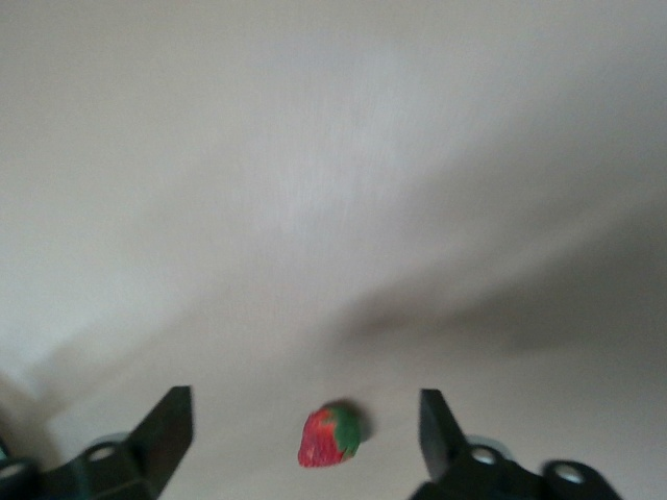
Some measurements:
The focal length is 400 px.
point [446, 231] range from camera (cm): 20
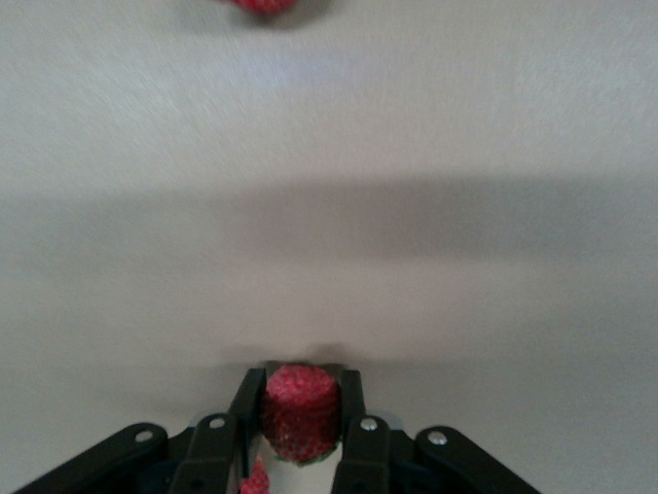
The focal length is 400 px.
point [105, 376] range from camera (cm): 17
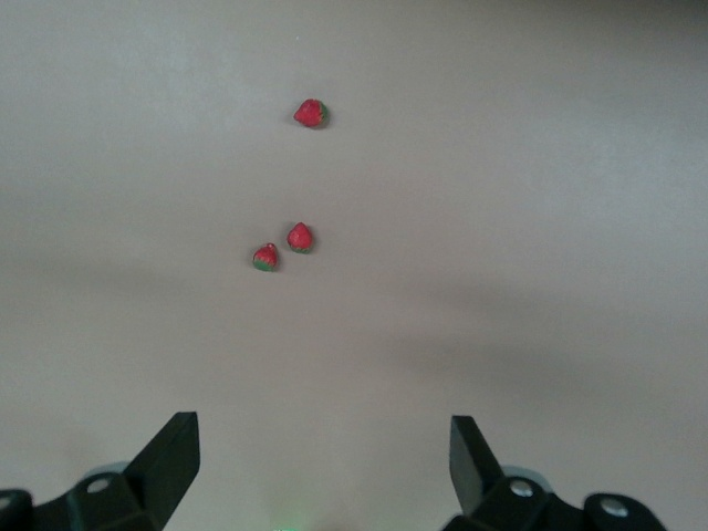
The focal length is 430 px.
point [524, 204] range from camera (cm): 56
